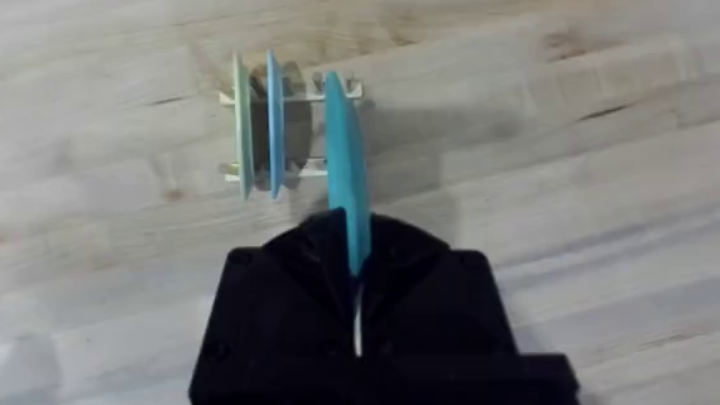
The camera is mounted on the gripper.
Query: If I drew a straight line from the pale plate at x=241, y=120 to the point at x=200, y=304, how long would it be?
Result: 20 cm
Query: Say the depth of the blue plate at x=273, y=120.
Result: 31 cm
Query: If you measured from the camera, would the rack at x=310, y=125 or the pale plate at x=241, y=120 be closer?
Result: The pale plate
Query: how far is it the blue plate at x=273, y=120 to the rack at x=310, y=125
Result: 12 cm
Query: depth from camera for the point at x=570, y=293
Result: 44 cm
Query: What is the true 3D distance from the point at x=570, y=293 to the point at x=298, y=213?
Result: 27 cm
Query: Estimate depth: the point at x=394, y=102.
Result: 43 cm
